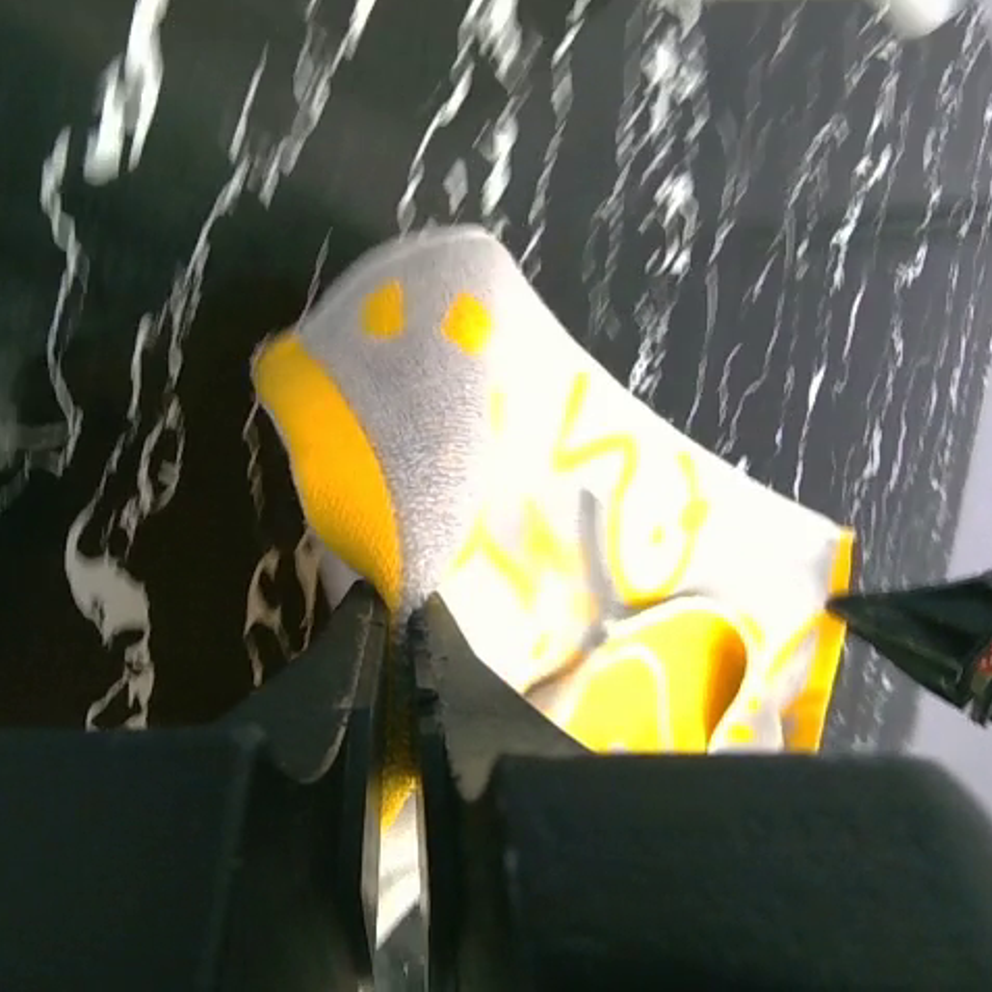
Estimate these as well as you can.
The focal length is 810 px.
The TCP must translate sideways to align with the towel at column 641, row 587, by 4.1 in right.
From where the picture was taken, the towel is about 14.4 in away.
